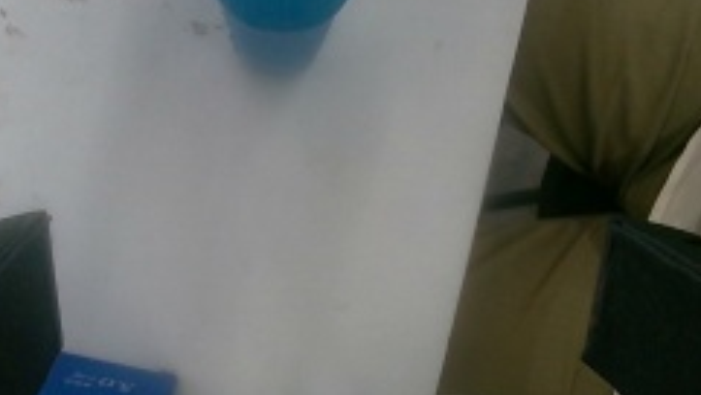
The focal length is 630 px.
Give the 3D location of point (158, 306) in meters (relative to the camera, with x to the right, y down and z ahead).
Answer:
(-0.104, 0.059, 0.331)

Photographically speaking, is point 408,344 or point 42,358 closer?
point 42,358

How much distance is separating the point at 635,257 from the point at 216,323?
0.893 ft

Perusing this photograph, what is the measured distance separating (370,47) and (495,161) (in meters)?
0.602

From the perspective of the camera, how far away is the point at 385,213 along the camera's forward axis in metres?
0.341

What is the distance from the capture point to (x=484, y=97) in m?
0.342

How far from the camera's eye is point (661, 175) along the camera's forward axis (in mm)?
506

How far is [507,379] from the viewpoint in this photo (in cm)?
48.8

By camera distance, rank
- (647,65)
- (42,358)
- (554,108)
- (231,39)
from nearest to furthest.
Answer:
1. (42,358)
2. (231,39)
3. (647,65)
4. (554,108)

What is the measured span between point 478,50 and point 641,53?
7.50 inches

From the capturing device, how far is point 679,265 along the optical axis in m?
0.087

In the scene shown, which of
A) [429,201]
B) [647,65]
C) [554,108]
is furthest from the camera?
[554,108]

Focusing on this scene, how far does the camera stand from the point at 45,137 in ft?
1.032

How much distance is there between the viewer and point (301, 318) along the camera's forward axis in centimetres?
34.1

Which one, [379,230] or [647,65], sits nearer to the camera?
[379,230]

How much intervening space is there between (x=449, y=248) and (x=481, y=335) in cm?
16.4

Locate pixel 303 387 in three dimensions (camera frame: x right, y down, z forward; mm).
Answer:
(-26, 104, 345)

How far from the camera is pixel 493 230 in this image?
544 mm

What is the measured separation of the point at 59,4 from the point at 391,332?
0.247 meters

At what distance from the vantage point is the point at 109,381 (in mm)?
307

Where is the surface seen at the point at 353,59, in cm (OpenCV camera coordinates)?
(0.0, -7.2, 33.1)

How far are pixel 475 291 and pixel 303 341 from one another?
196mm

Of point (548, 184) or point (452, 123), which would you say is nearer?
point (452, 123)
